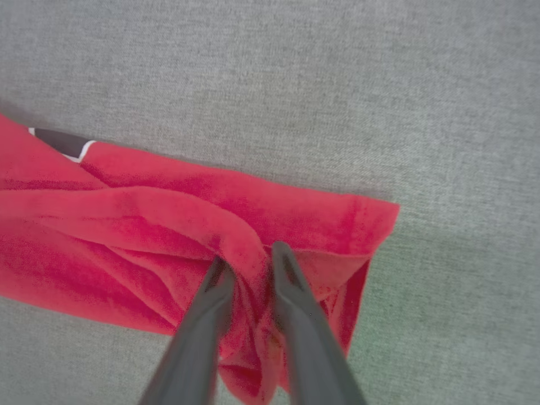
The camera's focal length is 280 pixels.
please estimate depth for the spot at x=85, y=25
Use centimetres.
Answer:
14.2
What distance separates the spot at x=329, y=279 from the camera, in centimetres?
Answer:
11.8
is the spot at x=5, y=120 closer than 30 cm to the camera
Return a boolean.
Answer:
True
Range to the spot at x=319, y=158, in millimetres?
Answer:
131
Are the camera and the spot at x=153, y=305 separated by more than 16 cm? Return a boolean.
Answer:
False
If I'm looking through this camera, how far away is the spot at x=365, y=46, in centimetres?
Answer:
13.1
